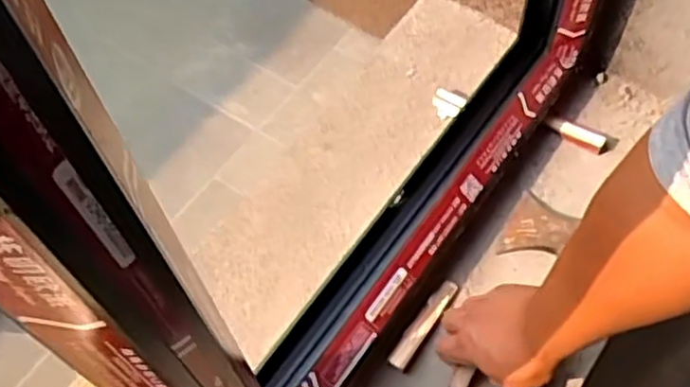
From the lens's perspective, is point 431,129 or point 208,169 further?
point 208,169

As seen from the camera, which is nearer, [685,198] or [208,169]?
[685,198]

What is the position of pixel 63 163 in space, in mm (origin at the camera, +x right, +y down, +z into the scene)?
(-86, -9, 224)

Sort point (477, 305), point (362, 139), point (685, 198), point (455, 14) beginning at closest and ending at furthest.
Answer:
point (685, 198)
point (477, 305)
point (362, 139)
point (455, 14)

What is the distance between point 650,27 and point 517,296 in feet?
1.339

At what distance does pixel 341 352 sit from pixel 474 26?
0.538m

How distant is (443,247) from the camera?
2.644ft

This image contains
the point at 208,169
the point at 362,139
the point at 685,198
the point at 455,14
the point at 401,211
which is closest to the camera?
the point at 685,198

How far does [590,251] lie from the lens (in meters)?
0.493

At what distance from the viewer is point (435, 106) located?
3.107 feet

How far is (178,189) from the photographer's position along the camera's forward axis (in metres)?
1.982

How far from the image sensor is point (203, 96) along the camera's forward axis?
89.03 inches

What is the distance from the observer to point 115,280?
0.281m

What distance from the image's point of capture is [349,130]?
0.946m

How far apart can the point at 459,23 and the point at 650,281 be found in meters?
0.640

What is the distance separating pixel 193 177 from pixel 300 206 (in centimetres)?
115.9

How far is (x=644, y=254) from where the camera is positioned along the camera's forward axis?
0.458 m

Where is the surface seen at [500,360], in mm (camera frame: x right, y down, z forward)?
(148, 159, 679)

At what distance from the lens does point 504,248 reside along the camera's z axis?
84.9 centimetres

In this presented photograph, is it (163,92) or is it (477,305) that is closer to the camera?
(477,305)

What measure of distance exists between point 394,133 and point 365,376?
33.0 cm

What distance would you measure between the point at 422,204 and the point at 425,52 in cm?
26.6

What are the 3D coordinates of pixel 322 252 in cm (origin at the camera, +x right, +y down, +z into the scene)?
(-2.6, 7.0, 86.0)
